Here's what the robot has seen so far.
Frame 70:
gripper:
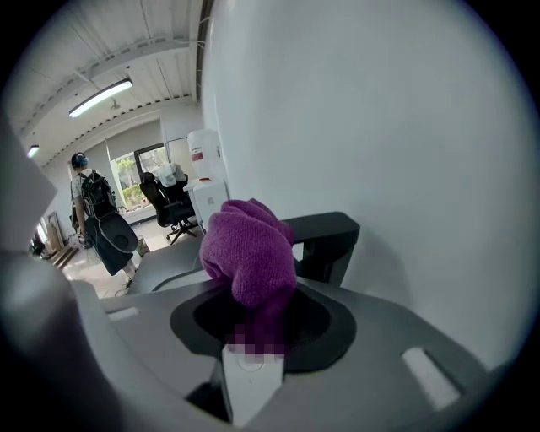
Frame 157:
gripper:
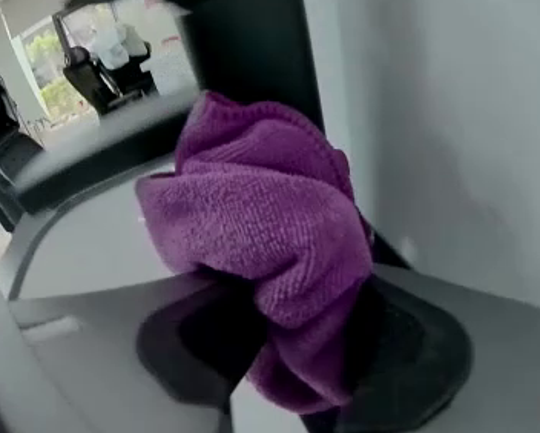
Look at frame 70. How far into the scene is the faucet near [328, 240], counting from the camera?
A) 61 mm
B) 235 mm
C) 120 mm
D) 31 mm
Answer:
C)
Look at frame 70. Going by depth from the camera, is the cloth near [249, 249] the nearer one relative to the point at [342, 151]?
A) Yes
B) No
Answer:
A)
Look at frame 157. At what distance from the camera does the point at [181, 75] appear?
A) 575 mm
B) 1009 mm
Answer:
B)
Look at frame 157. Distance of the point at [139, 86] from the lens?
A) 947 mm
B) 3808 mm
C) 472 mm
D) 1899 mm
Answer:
D)
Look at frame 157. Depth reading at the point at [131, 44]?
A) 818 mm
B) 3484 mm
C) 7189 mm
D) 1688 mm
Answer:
D)
